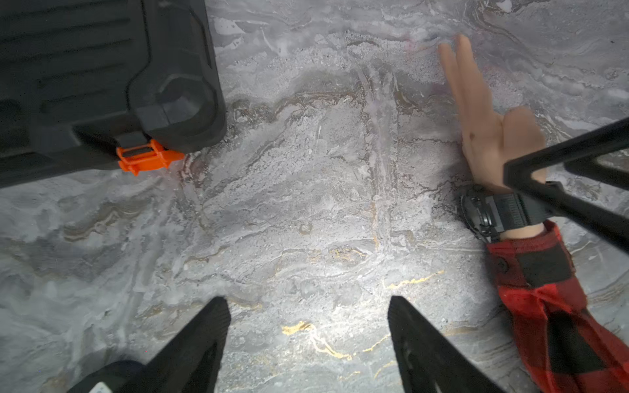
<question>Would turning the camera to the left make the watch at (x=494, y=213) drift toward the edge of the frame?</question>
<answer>yes</answer>
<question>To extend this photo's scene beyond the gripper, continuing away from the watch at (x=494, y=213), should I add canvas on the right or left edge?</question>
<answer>left</answer>
